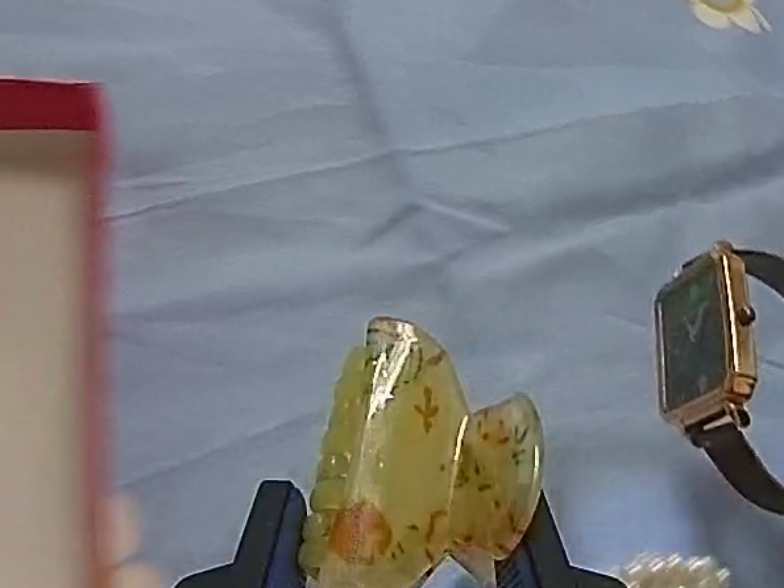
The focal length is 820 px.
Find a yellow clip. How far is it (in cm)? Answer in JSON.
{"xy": [418, 484], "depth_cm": 11.0}
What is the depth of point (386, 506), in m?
0.107
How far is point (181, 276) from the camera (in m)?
0.201
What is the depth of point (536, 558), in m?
0.100
